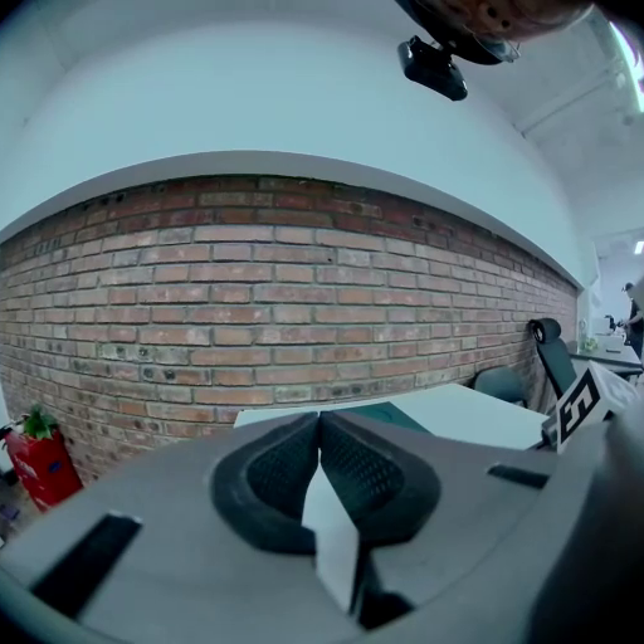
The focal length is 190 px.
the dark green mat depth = 14.4 inches
